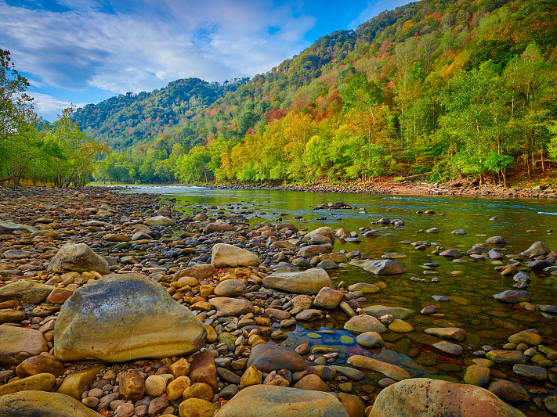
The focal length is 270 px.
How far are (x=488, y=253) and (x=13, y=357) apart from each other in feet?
28.6

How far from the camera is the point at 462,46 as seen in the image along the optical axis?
59.3 metres

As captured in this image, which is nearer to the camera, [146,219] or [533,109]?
[146,219]

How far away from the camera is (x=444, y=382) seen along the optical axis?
2078 millimetres

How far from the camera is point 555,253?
6.47 metres

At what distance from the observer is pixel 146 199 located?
25.4 meters

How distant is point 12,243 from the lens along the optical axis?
6255mm

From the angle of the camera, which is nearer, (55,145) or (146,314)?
(146,314)

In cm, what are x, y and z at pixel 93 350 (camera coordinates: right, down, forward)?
(-175, 134, 244)

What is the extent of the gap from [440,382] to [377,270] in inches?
145

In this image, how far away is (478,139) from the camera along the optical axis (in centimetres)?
2798

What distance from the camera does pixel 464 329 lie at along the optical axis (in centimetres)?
352

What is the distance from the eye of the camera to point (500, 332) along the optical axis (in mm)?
3469

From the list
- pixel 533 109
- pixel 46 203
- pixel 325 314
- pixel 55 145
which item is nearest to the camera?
pixel 325 314

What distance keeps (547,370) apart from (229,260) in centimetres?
476

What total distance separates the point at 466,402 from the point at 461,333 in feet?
5.50

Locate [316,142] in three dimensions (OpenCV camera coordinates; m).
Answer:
(6.79, -12.13, 49.56)

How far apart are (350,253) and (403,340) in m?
3.69

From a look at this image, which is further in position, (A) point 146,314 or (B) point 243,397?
(A) point 146,314

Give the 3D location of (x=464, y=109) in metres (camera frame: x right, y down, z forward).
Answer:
(19.63, -10.50, 29.41)

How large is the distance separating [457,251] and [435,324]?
3.99m

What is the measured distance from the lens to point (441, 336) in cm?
336

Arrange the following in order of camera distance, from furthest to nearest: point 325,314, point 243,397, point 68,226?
point 68,226
point 325,314
point 243,397
